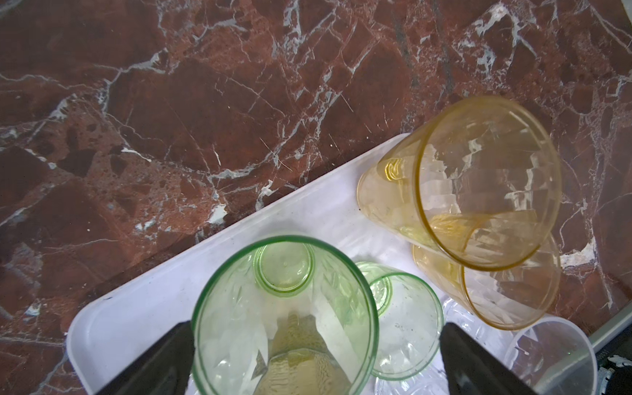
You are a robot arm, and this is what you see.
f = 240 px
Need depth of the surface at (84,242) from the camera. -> roughly 0.225 m
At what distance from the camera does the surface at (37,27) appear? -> roughly 0.223 m
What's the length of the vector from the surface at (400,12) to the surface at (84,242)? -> roughly 0.386 m
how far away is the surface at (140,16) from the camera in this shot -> roughly 0.235 m
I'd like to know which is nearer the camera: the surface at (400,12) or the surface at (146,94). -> the surface at (146,94)
